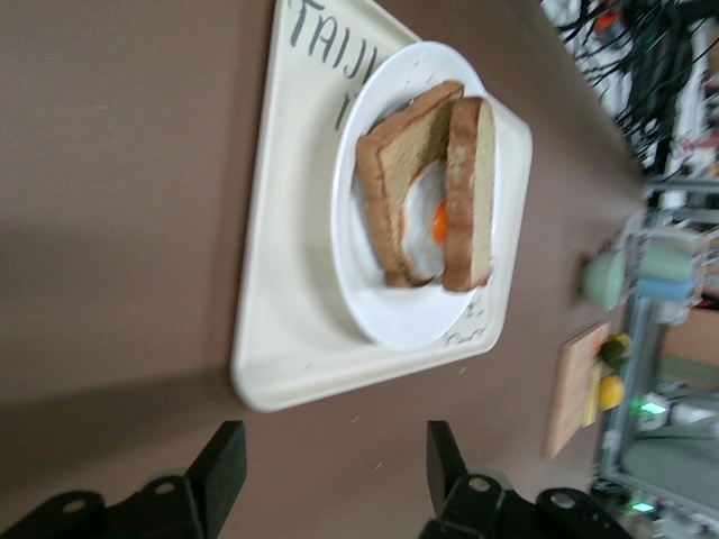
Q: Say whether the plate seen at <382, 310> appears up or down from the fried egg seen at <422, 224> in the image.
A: Down.
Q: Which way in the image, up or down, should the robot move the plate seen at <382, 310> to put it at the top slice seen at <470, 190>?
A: Up.
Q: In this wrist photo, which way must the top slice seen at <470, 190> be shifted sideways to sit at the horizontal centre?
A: Left.
